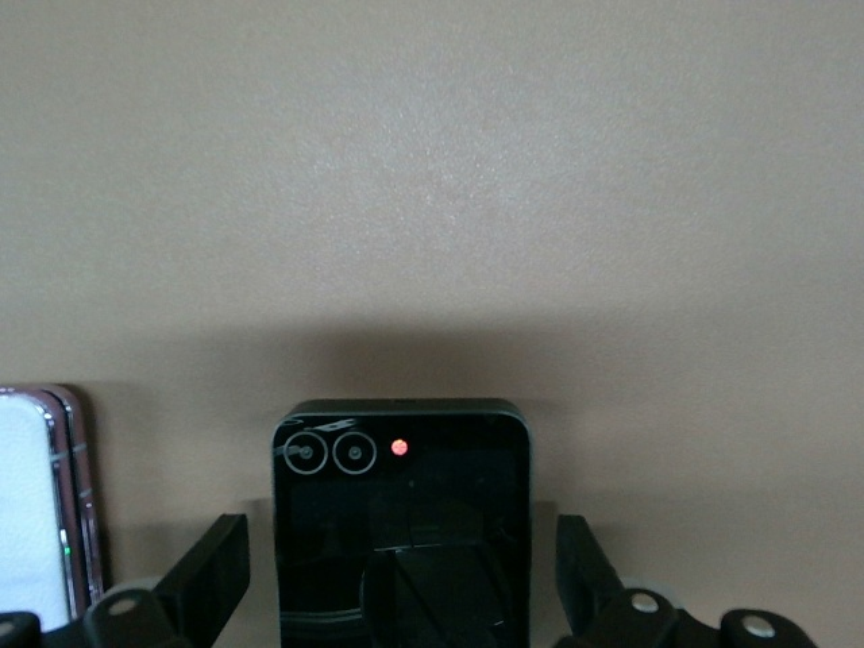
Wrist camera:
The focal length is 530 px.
is the pale lilac-white phone near 49,536 more right than the gripper fingers
no
Straight-line distance, gripper fingertips to the small squarish black phone near 402,496? Roughly is fine. Don't use digits.
three centimetres
